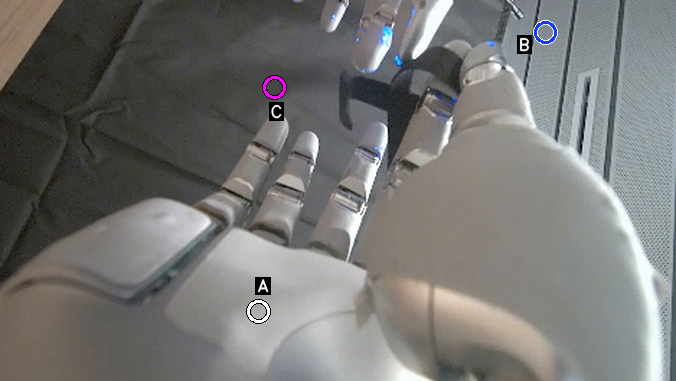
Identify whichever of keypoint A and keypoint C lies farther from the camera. keypoint C
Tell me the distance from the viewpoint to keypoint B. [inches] 58.6
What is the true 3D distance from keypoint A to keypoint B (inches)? 74.4
